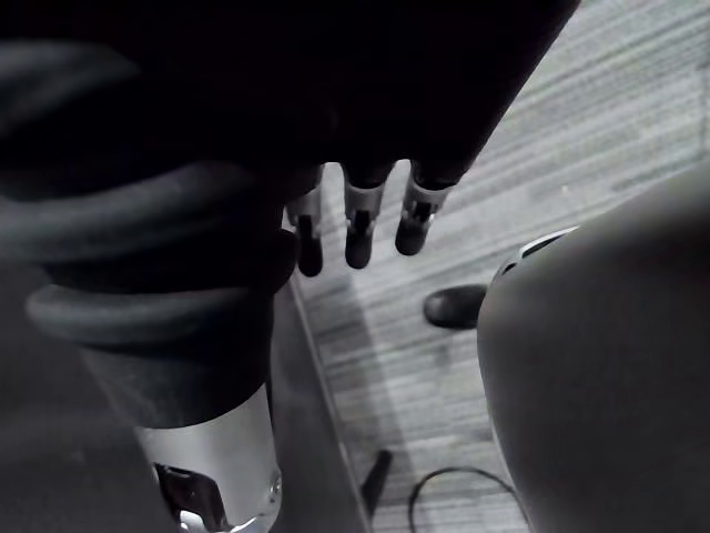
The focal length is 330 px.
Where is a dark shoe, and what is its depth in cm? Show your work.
Location: (452, 308)
Opposite edges: (455, 287), (455, 329)
Apparent size = 329 - 287 = 42 px
True size: about 7.1 cm
Depth = focal length * true size / apparent size = 330 * 7.1 / 42 = 55.8 cm
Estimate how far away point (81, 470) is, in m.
0.167
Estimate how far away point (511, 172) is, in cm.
53.4
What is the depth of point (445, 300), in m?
0.554
